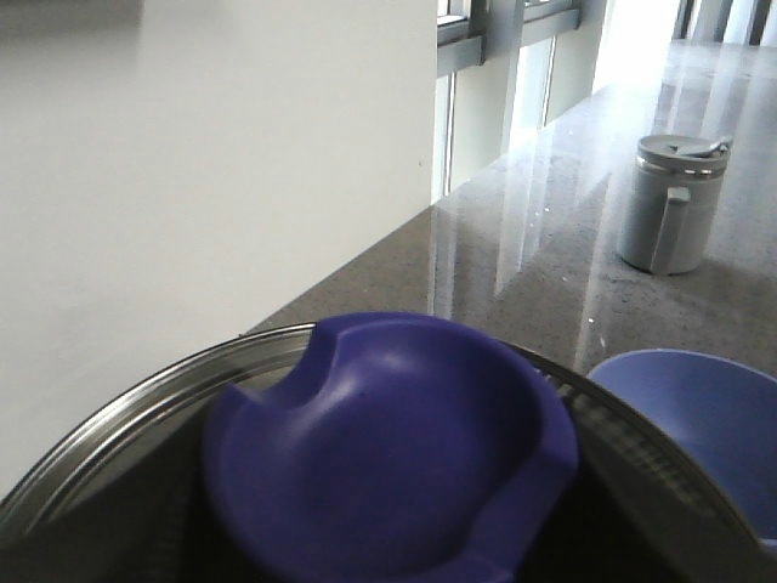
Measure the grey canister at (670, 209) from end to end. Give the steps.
True size ≈ 14.6 cm
Edge pixels: (658, 273), (686, 136)
Size in the image = sqrt((686 - 658)^2 + (273 - 136)^2) = 140 px
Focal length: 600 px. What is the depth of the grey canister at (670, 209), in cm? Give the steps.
Depth = focal length * true size / size in the image = 600 * 14.6 / 140 = 62.6 cm
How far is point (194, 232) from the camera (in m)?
0.447
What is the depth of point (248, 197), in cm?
48.7
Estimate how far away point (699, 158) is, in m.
0.589
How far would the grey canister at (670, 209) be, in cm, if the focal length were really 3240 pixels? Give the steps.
Depth = focal length * true size / size in the image = 3240 * 14.6 / 140 = 337.9 cm
